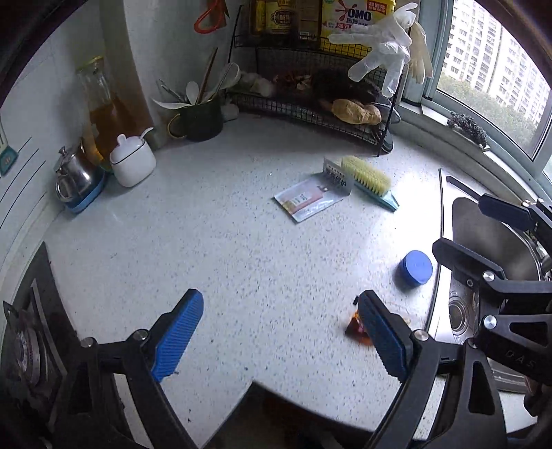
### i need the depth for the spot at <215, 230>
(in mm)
~263 mm

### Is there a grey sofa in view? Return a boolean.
false

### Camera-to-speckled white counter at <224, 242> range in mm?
~254 mm

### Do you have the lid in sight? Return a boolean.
true

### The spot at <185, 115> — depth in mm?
~335 mm

